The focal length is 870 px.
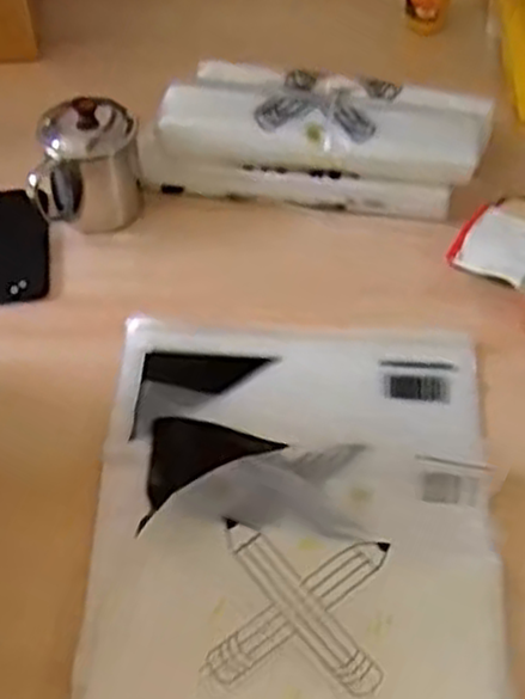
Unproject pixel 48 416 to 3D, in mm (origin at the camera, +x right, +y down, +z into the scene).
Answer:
(-183, 58, 744)

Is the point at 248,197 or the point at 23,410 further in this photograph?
the point at 248,197

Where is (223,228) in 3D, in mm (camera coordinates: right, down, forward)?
(-38, -115, 867)

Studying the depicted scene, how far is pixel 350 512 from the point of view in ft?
2.079

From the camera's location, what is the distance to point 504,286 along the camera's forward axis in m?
0.772

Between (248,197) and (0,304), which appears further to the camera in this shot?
(248,197)

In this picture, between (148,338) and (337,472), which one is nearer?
(337,472)

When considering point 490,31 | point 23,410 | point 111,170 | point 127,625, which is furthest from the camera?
point 490,31

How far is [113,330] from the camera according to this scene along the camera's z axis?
0.801 m

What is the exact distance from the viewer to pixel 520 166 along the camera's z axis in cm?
91.8

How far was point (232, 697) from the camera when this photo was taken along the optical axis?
515 mm

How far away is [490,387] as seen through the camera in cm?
72.9

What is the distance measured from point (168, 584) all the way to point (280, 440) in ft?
0.488

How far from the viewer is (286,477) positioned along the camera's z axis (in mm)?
632

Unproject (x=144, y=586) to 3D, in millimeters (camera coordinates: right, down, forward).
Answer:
(-78, 156, 562)

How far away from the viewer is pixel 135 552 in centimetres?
57.8

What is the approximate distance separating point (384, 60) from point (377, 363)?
507mm

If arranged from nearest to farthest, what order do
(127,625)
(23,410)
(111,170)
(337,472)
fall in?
(127,625)
(337,472)
(23,410)
(111,170)

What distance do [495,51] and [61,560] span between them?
762 millimetres

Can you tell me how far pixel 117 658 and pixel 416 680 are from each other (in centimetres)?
18.8

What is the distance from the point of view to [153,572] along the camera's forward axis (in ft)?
1.854

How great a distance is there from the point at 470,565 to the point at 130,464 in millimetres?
252

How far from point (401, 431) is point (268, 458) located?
0.378ft
